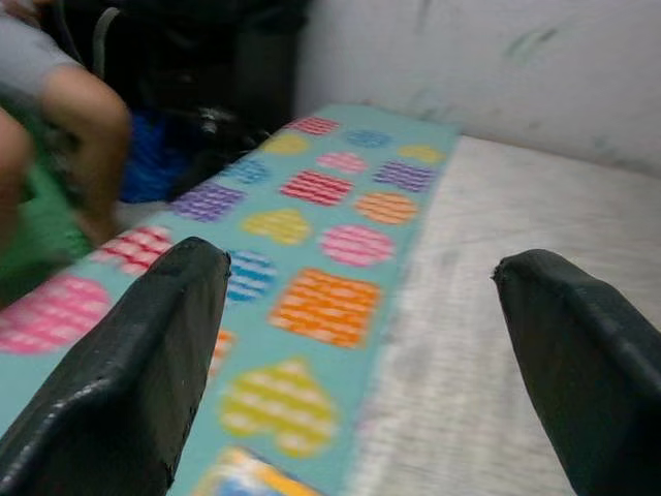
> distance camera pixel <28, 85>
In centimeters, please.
approx. 84.9 centimeters
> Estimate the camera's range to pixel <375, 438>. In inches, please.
approx. 16.9 inches
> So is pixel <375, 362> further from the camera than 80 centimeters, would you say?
nope
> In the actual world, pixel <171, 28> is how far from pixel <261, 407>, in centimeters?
approx. 98.2 centimeters
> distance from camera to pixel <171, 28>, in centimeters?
approx. 104.1 centimeters
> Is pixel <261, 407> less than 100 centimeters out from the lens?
yep
